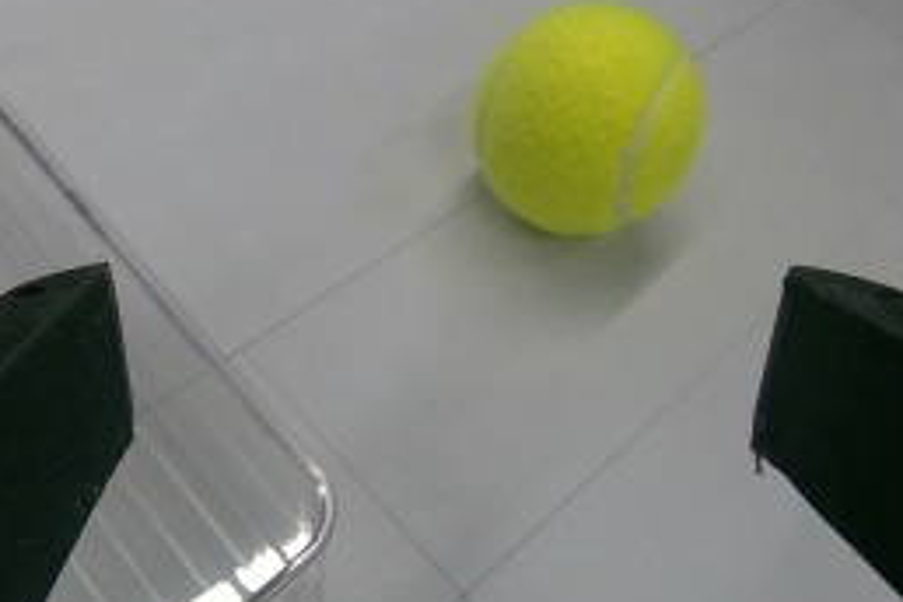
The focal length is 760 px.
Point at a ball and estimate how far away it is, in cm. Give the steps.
Position in the image: (593, 113)
Opposite edges: (502, 204), (670, 36)
Size in the image = √((670 - 502)² + (204 - 36)²) = 238 px
Actual size ≈ 6.3 cm
Depth = focal length · actual size / size in the image = 760 · 6.3 / 238 = 20.1 cm
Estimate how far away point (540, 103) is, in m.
0.203
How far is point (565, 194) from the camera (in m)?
0.213
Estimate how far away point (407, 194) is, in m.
0.251
